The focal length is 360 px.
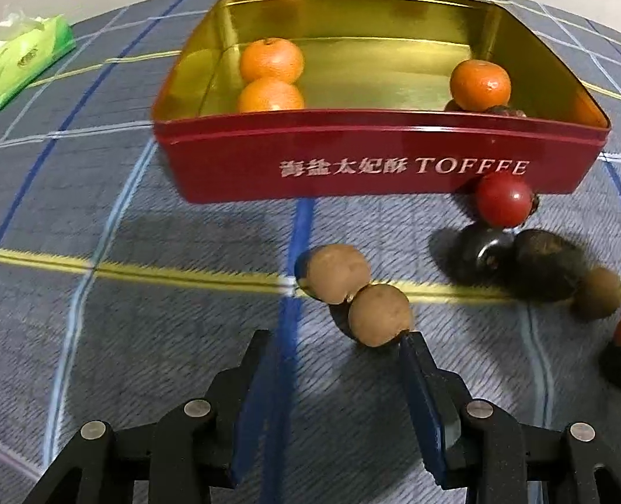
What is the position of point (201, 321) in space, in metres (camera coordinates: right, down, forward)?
(-0.046, 0.029, 0.145)

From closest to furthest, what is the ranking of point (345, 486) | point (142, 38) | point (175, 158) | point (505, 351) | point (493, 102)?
point (345, 486), point (505, 351), point (175, 158), point (493, 102), point (142, 38)

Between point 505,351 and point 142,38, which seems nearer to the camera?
point 505,351

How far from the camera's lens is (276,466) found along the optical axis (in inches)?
4.46

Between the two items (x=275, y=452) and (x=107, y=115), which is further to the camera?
(x=107, y=115)

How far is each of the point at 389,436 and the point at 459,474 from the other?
5.7 centimetres

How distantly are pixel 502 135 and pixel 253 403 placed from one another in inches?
5.74

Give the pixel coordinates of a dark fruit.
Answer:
(507, 112)

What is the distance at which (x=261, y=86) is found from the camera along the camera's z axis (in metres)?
0.176

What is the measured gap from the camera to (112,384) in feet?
0.428

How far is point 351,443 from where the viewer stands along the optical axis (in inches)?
4.57

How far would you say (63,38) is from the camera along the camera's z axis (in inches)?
12.14

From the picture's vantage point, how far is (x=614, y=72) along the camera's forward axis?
0.889ft

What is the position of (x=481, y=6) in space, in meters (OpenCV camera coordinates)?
(0.140, -0.207, 0.224)

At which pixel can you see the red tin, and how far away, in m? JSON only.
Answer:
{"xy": [381, 167], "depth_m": 0.159}

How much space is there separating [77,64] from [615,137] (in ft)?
1.754

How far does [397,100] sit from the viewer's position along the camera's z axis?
0.218 m

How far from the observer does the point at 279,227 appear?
0.548ft

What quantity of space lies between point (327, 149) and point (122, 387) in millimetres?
135
